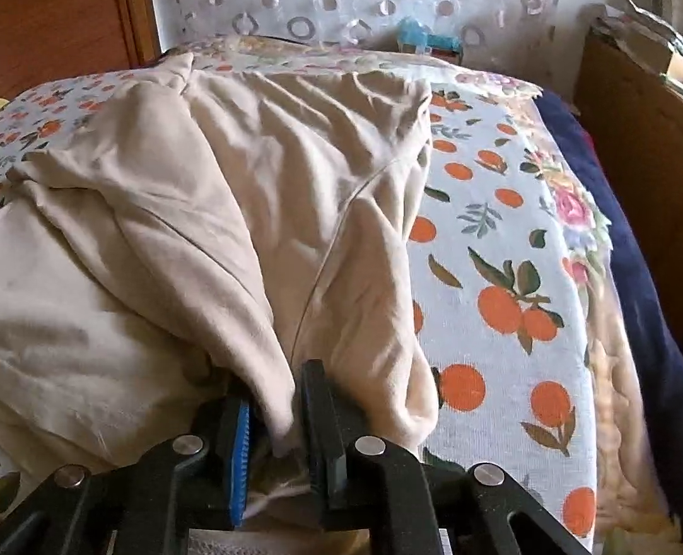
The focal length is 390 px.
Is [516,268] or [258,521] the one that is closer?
[258,521]

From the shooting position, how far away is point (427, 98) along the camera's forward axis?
26.5 cm

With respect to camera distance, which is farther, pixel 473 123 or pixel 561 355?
pixel 473 123

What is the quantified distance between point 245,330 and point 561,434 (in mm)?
125

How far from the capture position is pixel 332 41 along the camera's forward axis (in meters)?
1.778

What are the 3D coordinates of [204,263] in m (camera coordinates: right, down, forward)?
(-0.045, -0.004, 0.123)

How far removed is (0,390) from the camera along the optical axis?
0.318 ft

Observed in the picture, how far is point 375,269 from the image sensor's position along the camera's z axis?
0.143 meters

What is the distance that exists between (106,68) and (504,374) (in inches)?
53.99

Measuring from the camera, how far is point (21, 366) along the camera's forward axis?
101 mm

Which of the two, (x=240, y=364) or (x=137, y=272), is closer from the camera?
(x=240, y=364)

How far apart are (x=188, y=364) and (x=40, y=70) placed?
1.122 metres

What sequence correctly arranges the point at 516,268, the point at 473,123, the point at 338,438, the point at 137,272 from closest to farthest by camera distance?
1. the point at 338,438
2. the point at 137,272
3. the point at 516,268
4. the point at 473,123

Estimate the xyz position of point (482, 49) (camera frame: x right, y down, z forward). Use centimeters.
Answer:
(75.3, -111.9, 163.6)

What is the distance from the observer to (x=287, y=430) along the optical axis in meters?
0.095

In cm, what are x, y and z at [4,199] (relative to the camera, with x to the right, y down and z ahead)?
(-25.6, -6.0, 21.3)

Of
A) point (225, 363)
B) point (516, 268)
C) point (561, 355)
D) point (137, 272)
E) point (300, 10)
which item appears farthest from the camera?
point (300, 10)

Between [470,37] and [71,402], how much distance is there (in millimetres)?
2094

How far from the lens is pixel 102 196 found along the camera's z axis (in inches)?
6.20

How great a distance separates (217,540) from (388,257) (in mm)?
114

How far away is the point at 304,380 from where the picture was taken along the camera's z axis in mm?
105

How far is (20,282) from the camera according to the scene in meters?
0.120

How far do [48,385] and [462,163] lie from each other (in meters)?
0.262
